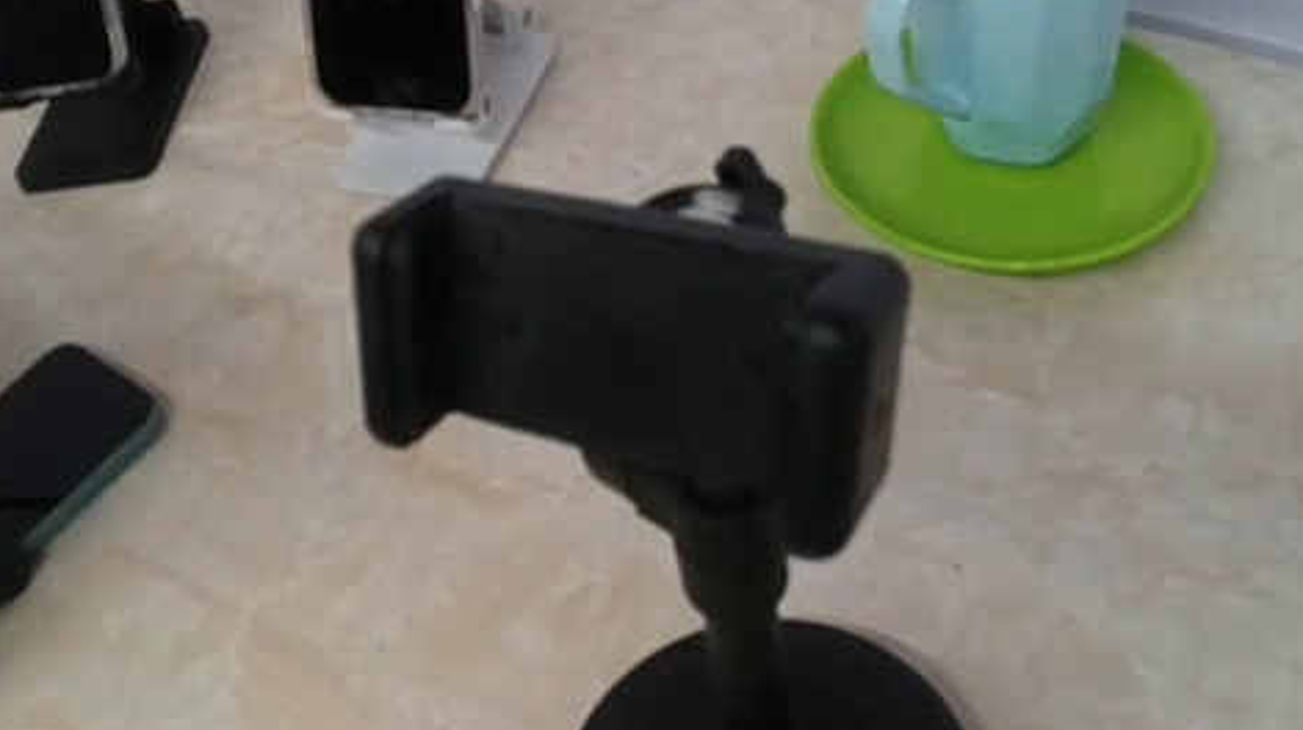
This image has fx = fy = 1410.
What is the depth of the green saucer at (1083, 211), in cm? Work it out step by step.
Physical size ≈ 14.7 cm
Opposite edges: (821, 171), (1216, 151)
Size in the image = sqrt((1216 - 821)^2 + (171 - 151)^2) = 396 px
Distance = focal length * physical size / size in the image = 1410 * 14.7 / 396 = 52.3 cm
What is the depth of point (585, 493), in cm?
45.5
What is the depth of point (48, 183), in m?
0.614
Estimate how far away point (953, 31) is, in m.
0.469
